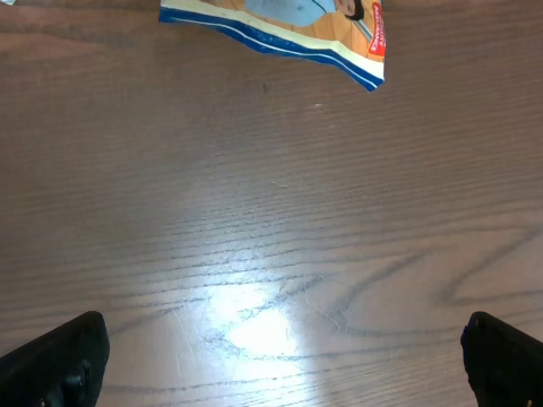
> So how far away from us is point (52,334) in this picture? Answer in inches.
3.1 inches from the camera.
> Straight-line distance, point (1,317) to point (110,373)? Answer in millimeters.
Approximately 86 millimeters.
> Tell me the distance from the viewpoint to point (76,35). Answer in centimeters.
Approximately 22.3 centimeters.
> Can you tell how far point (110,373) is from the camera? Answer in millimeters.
Around 284 millimeters.
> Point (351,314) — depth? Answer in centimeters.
It's 30.0 centimeters away.
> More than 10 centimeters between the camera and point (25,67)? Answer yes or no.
Yes
